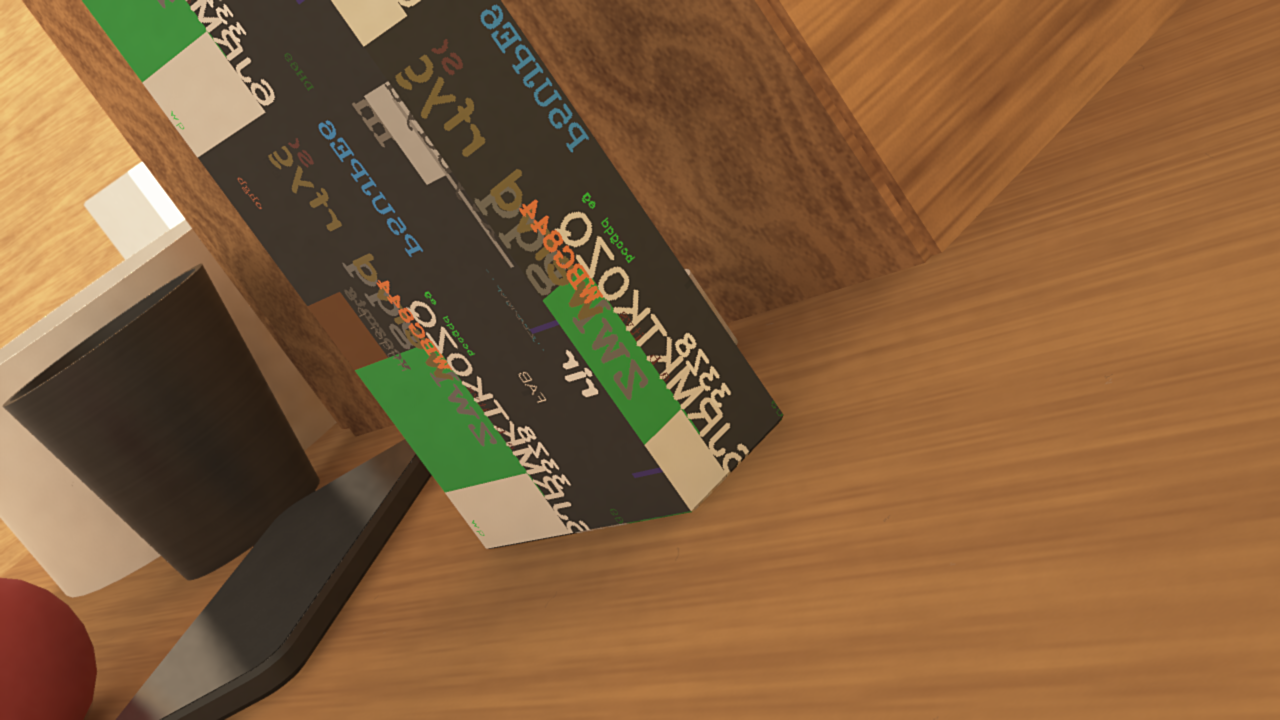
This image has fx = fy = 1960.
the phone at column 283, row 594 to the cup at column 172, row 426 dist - 13.0 centimetres.
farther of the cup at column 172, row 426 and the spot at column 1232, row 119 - The cup at column 172, row 426.
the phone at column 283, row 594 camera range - 54.1 centimetres.
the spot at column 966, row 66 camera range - 49.0 centimetres.
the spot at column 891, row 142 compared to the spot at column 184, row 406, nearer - The spot at column 891, row 142.
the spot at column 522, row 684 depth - 38.9 centimetres.
